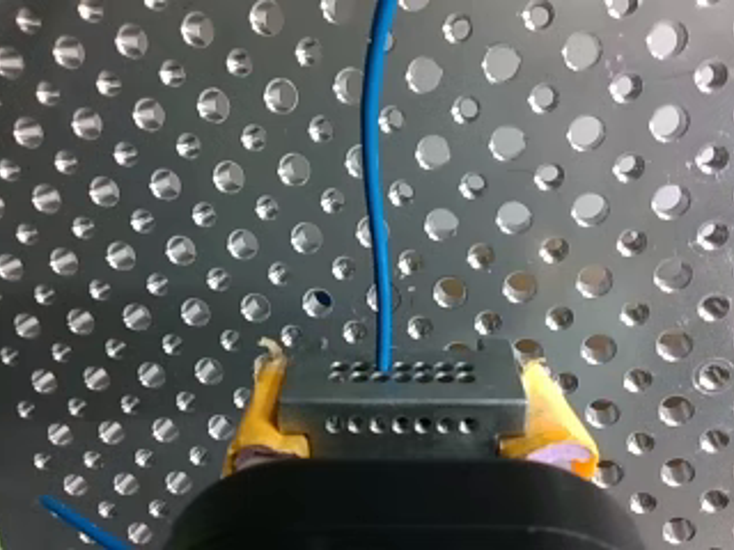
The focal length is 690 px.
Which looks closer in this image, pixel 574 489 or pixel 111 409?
pixel 574 489

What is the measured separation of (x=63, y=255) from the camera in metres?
0.22

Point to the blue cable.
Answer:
(375, 173)

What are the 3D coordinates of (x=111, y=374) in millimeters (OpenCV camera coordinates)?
(-84, 33, 231)

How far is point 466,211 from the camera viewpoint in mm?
191

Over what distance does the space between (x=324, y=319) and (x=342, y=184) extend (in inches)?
1.65

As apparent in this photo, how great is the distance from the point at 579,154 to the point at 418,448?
103 mm

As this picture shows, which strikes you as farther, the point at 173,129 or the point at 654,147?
the point at 173,129

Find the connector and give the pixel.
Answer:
(402,386)

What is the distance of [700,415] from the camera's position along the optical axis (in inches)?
7.62

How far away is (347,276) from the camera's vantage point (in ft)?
0.67

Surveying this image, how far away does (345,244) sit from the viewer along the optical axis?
0.20 metres

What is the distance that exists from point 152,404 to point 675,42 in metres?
0.19

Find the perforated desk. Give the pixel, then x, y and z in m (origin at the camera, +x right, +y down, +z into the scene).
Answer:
(645, 230), at (0.074, -0.012, 0.183)

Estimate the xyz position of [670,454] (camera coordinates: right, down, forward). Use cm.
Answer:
(8.9, 5.3, 19.8)

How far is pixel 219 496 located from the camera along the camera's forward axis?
78 millimetres

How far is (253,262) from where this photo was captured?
0.21m

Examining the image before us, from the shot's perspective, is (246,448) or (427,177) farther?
(427,177)

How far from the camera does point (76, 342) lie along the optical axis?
23.0 centimetres
